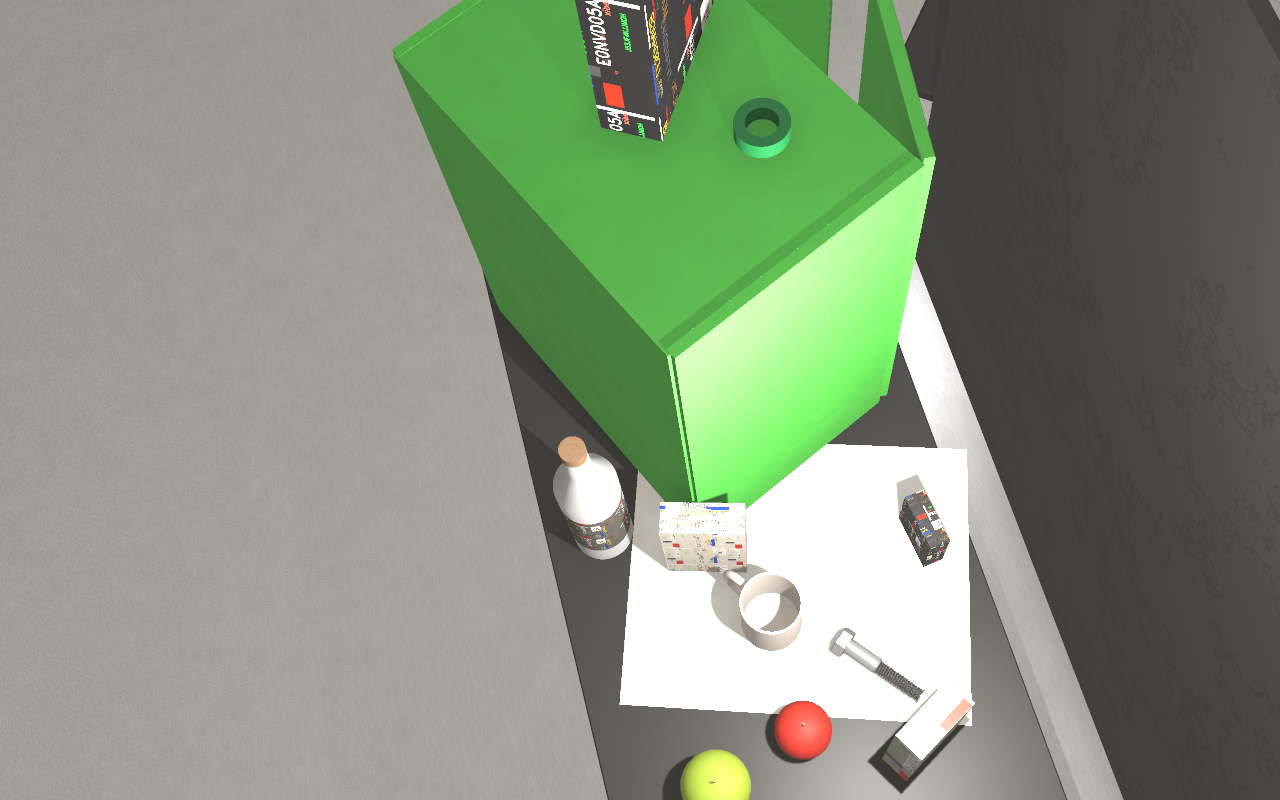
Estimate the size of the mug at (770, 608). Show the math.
True size ≈ 9.1 cm
Endpoints: (758, 574), (784, 647)
Size in the image = √((784 - 758)² + (647 - 574)²) = 77 px
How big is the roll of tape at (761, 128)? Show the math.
True size ≈ 5.2 cm
Endpoints: (733, 128), (790, 128)
Size in the image = 790 - 733 = 57 px
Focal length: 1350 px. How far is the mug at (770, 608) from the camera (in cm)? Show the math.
Depth = focal length × true size / size in the image = 1350 × 9.1 / 77 = 159.5 cm
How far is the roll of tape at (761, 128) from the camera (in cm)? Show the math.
Depth = focal length × true size / size in the image = 1350 × 5.2 / 57 = 123.2 cm
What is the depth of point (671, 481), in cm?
159.7
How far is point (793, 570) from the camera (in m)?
1.69
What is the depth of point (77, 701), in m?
2.67
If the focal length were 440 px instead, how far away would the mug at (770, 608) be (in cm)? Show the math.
Depth = focal length × true size / size in the image = 440 × 9.1 / 77 = 52.0 cm
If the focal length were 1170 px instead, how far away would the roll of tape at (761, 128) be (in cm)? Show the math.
Depth = focal length × true size / size in the image = 1170 × 5.2 / 57 = 106.7 cm
